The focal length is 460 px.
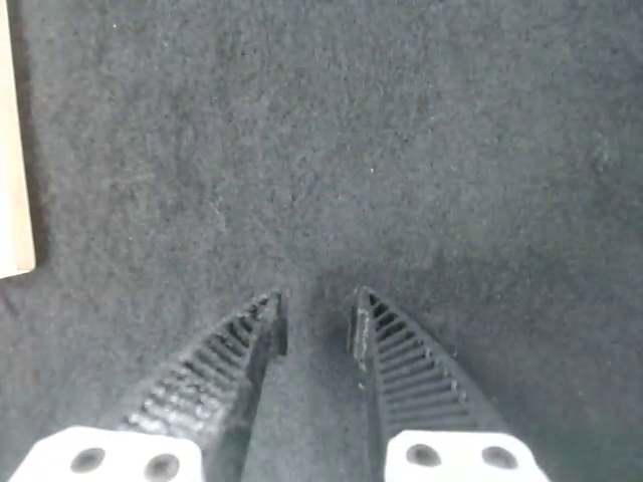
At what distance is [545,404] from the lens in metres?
0.122

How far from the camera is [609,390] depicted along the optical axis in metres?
0.120

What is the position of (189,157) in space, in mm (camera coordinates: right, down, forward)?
(-40, -24, 143)

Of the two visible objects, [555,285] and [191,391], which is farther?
[555,285]

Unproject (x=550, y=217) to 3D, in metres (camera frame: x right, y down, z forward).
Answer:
(0.066, -0.004, 0.129)

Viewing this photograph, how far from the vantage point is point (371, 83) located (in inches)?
5.40

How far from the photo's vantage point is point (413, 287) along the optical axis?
13.2 cm

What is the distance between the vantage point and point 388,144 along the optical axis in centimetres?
13.7

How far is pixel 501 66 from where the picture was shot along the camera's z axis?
0.431ft

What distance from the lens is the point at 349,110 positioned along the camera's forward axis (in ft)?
0.453

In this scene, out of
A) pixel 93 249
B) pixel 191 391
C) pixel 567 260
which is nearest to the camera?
pixel 191 391

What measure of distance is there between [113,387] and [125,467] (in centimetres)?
8.1

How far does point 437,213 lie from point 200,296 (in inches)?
2.98

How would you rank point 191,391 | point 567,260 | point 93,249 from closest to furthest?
point 191,391
point 567,260
point 93,249

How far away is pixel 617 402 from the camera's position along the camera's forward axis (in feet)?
0.390

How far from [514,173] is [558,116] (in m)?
0.019

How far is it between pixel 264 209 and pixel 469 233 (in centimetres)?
6.1

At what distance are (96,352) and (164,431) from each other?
0.254ft

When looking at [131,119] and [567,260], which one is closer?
[567,260]

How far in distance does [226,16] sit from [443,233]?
0.094m

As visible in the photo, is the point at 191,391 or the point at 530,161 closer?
the point at 191,391

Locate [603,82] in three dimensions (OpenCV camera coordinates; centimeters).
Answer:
(8.0, -4.2, 12.7)

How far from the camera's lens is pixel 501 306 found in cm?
12.8
